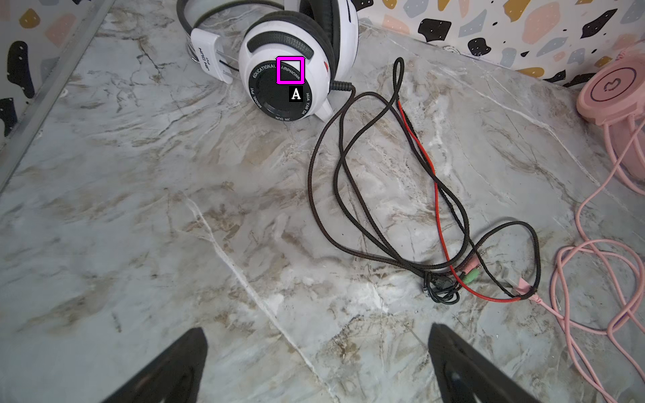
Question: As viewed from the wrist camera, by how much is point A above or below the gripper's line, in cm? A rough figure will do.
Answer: Up 10 cm.

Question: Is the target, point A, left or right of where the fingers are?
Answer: Left.

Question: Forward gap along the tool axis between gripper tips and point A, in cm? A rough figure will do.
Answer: 18 cm.

